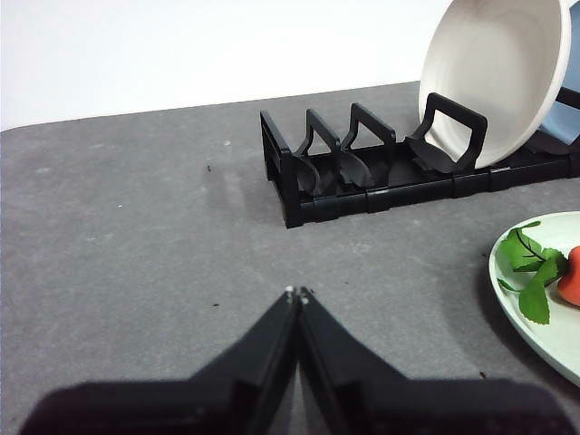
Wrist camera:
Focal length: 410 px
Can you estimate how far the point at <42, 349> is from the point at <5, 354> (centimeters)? 2.4 centimeters.
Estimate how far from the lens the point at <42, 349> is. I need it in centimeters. 27.6 centimeters.
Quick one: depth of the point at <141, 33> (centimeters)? 66.2 centimeters.
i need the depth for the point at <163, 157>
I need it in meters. 0.541 meters.
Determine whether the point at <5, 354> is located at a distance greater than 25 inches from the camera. No.
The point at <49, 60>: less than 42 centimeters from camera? No.
